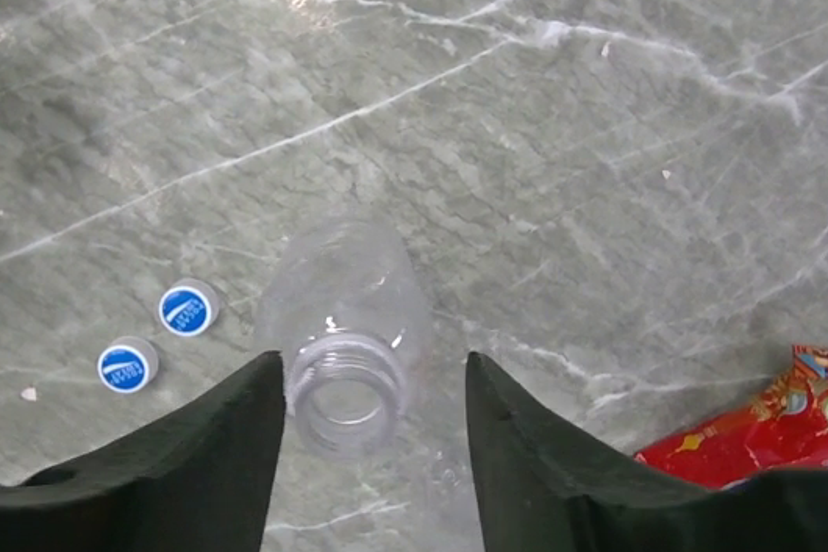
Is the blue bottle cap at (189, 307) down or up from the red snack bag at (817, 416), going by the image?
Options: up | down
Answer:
up
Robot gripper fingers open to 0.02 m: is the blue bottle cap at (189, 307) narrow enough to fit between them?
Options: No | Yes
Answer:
No
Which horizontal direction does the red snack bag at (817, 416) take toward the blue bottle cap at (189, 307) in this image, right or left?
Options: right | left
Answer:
left
